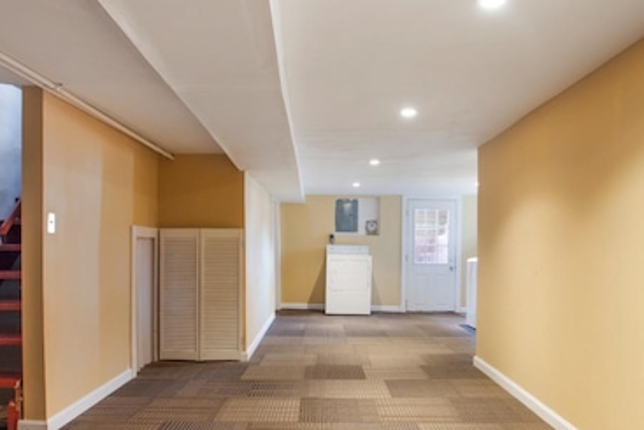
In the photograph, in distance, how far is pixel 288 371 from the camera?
421 cm

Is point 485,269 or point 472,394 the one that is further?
point 485,269

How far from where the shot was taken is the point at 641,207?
2.19 metres

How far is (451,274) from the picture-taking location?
8430mm

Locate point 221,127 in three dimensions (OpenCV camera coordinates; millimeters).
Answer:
(-721, -614, 3283)

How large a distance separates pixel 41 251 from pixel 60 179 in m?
0.52

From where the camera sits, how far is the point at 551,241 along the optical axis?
10.1ft

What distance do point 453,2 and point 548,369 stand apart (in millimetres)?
2421

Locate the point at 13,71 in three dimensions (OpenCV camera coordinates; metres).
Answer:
(-1.72, -0.78, 2.56)

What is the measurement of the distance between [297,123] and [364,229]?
16.7 ft

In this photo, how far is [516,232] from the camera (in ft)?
12.0

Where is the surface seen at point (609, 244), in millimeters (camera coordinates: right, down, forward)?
(1568, 174, 2419)

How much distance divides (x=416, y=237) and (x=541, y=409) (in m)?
5.58

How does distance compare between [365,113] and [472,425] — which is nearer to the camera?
[472,425]

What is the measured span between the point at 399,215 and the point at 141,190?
530cm

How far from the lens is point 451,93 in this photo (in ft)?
9.99

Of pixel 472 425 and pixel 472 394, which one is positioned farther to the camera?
pixel 472 394

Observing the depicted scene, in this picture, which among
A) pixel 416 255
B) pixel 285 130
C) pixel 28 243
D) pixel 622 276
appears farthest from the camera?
pixel 416 255

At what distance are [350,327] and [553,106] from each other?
4483mm

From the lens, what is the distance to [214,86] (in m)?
2.54

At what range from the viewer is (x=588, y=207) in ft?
8.66

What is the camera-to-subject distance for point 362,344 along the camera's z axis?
17.9 ft

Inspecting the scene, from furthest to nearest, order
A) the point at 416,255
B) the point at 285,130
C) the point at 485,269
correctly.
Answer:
the point at 416,255, the point at 485,269, the point at 285,130
